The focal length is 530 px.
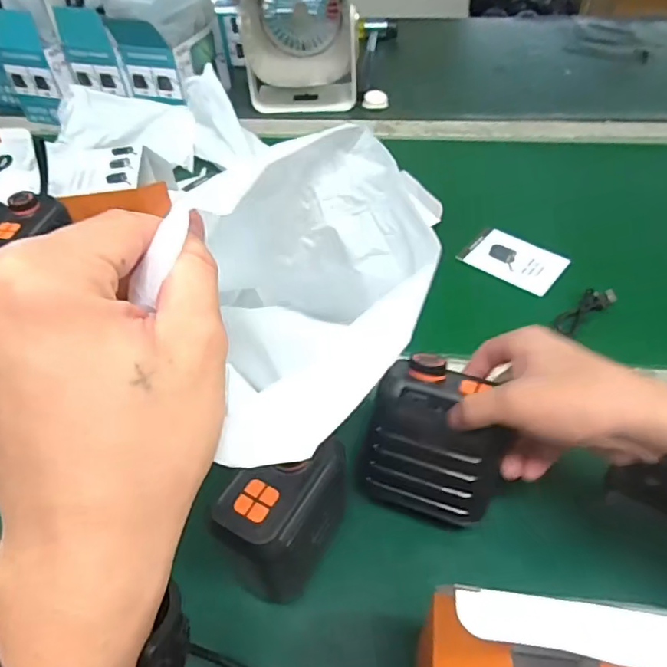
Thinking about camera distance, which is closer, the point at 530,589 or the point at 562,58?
the point at 530,589

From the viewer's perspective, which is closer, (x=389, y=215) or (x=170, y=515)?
(x=170, y=515)

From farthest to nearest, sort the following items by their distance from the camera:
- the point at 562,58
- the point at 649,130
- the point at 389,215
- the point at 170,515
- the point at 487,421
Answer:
the point at 562,58, the point at 649,130, the point at 487,421, the point at 389,215, the point at 170,515

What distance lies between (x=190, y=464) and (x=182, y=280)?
5.5 cm

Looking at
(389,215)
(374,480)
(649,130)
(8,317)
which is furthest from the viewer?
(649,130)

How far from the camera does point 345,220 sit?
186 millimetres

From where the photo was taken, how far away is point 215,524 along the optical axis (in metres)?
0.298

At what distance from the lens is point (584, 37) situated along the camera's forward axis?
97.2 centimetres

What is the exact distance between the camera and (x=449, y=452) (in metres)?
0.343

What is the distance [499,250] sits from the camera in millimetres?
596

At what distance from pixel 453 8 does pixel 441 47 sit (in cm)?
156.7

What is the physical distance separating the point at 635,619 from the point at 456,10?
103.38 inches

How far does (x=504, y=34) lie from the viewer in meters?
1.023

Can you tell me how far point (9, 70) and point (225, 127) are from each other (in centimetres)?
35.7

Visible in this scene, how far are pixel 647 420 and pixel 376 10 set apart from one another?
2.539 m

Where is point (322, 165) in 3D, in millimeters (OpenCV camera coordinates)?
(-4, -57, 182)

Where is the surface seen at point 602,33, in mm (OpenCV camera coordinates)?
(490, -547, 974)

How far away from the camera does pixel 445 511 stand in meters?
0.356

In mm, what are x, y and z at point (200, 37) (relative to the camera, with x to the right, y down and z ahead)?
(-191, -425, 769)

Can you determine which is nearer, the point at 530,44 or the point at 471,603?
the point at 471,603

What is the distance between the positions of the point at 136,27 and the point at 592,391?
72.0 centimetres

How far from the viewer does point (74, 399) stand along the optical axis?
0.130 m

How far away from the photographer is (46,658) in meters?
0.143
